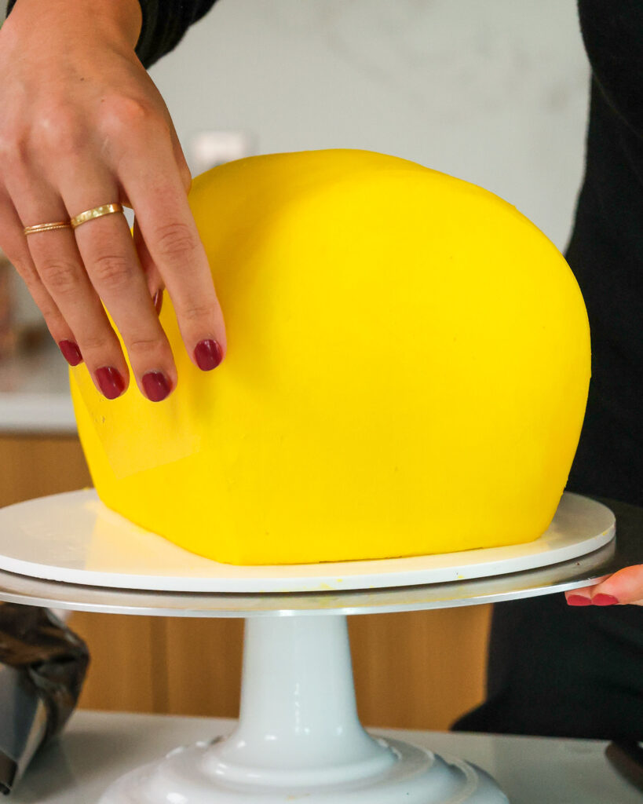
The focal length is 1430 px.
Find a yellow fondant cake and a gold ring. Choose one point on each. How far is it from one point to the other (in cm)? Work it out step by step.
Yellow fondant cake: at (357, 371), depth: about 53.5 cm
Gold ring: at (96, 213), depth: about 49.3 cm
Difference in the image plane: about 10.6 cm
Depth difference = 53.5 - 49.3 = 4.2 cm
Distance = sqrt(difference in the image plane^2 + depth difference^2) = sqrt(10.6^2 + 4.2^2) = 11.4 cm
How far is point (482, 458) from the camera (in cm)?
55.5
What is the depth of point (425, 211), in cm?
55.5
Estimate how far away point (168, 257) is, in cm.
49.8
